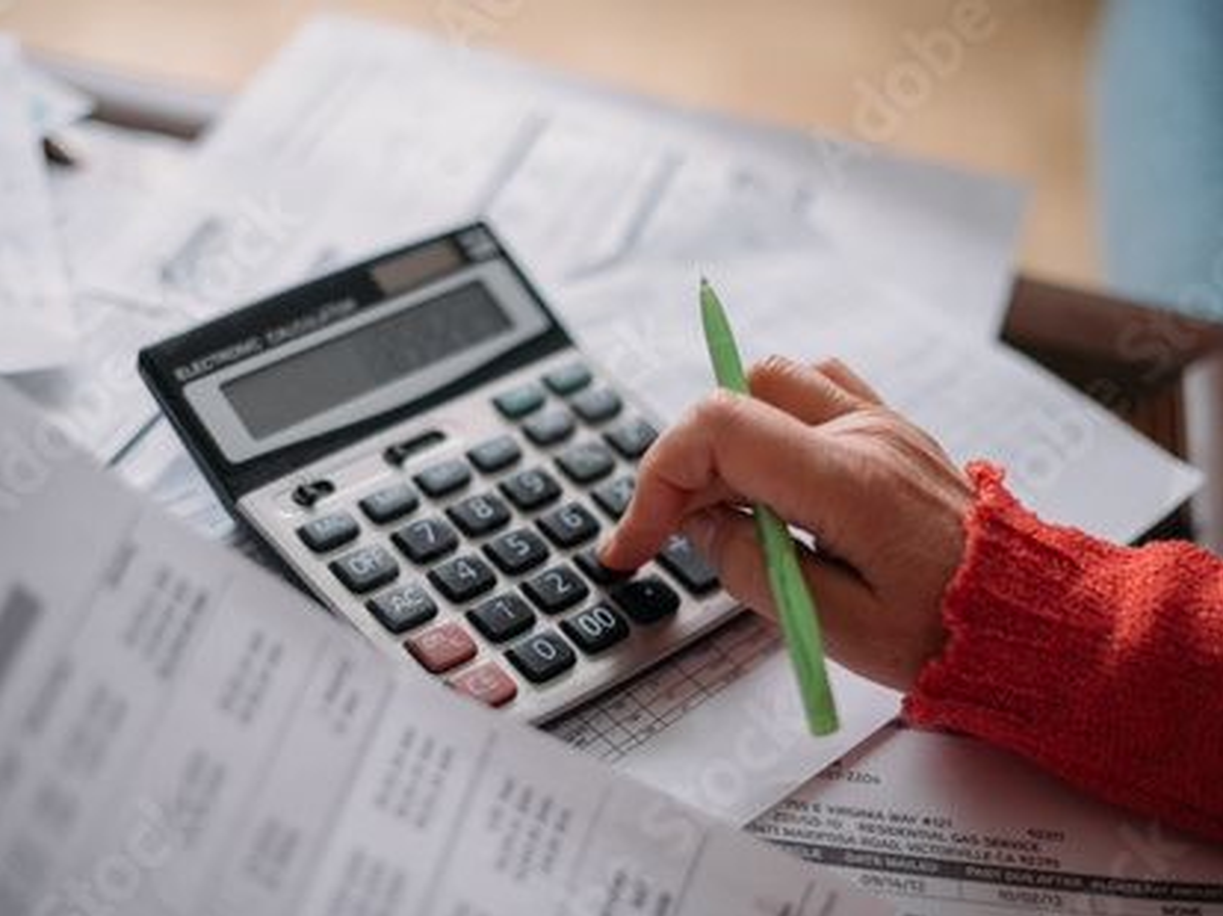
### What distance separates the green pen at (778, 545) from the camera? Tell me briefly.
The distance between the lens and the green pen at (778, 545) is 552 mm.

### Tell me how far into the scene the calculator display screen at (364, 359) sits, measured from the camera. Tell me briefly.
From the lens, the calculator display screen at (364, 359) is about 625 mm away.

### Which has more distance from the camera: the calculator at (441, 474) or point (899, 329)? Tell me briefly.
Of point (899, 329) and the calculator at (441, 474), the more distant from the viewpoint is point (899, 329).

### Point (1171, 752) is how far from the camera? Tell me briefly.
In this image, the depth of point (1171, 752) is roughly 549 mm.

### Camera distance of point (772, 663)? Tell me briefly.
Along the camera's viewing axis, point (772, 663) is 590 mm out.

